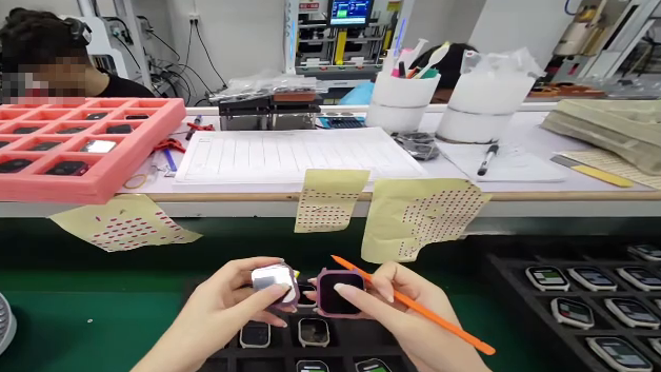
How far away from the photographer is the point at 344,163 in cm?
45.1

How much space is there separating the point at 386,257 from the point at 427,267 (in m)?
0.163

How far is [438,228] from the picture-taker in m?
0.459

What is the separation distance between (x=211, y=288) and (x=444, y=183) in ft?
0.916

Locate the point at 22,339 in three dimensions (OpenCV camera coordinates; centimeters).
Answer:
(-41.9, 27.7, 34.5)

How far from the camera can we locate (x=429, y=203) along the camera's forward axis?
16.51 inches

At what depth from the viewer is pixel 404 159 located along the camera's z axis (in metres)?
0.478

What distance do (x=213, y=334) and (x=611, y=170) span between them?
1.756ft

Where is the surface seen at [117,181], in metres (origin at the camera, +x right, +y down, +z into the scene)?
(-0.241, -0.012, 0.347)

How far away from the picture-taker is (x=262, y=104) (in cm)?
54.6

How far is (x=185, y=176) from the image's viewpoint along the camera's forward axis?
0.379m

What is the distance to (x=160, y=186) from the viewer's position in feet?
1.169

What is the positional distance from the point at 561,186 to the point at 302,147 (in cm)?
30.8

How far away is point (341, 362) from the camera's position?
0.376 meters

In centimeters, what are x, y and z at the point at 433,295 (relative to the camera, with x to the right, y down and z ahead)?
(7.6, 11.0, 26.5)

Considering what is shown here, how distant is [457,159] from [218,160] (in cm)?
31.4

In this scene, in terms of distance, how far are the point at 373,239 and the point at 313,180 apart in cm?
15.3

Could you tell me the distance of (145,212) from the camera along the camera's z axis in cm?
36.2
